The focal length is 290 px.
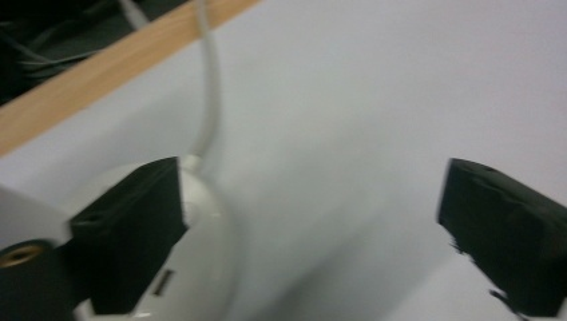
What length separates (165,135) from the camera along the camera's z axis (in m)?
0.224

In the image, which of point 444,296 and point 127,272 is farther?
point 444,296

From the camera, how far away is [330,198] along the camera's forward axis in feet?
0.595

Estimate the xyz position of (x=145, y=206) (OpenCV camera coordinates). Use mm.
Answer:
(-34, 11, 72)

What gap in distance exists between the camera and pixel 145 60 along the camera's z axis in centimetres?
28.4

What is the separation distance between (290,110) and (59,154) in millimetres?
189

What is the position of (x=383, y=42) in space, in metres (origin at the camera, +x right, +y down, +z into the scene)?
(0.082, -0.098, 0.239)

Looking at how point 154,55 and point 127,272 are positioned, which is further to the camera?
point 154,55

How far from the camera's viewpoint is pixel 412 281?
0.503 ft

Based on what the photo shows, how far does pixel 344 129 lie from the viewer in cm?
20.5

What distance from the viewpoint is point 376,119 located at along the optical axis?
0.670ft

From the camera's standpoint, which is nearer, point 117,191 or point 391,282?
point 117,191

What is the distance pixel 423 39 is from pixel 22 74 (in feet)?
6.387

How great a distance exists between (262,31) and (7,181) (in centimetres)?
24.3

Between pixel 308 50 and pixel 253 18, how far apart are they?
73 mm

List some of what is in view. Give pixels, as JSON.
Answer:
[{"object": "cable", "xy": [209, 100]}]

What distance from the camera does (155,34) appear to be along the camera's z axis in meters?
0.308

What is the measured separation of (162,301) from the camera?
137 millimetres
